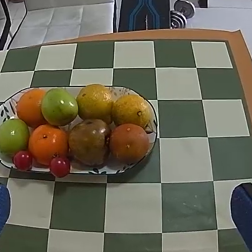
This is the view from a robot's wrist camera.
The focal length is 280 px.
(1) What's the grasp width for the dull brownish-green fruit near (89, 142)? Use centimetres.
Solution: In reality, the dull brownish-green fruit near (89, 142) is 5.4cm wide.
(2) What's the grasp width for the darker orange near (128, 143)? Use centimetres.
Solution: In reality, the darker orange near (128, 143) is 5.5cm wide.
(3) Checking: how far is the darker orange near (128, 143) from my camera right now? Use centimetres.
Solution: The darker orange near (128, 143) appears at a camera distance of 36.6cm.
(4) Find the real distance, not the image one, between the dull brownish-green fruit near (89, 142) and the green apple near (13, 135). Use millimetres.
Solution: Going straight from the dull brownish-green fruit near (89, 142) to the green apple near (13, 135) covers 121mm.
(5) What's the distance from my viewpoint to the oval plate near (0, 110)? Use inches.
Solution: The oval plate near (0, 110) is at a depth of 18.2in.
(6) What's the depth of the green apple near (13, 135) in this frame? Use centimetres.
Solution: The green apple near (13, 135) lies at roughly 39.7cm from the camera.
